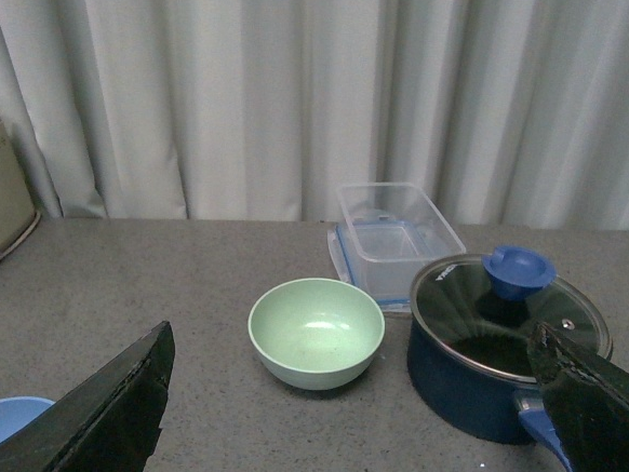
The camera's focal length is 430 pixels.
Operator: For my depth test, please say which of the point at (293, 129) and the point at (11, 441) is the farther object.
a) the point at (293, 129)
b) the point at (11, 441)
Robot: a
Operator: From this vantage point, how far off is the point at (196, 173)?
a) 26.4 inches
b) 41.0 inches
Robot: a
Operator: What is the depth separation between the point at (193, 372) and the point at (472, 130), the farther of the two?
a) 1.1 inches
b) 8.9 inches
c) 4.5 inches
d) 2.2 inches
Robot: b
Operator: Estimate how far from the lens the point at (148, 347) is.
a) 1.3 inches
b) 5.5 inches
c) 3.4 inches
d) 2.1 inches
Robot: c
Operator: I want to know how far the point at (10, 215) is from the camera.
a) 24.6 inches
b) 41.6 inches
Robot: a
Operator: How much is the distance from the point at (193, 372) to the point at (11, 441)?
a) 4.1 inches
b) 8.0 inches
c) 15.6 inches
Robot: c
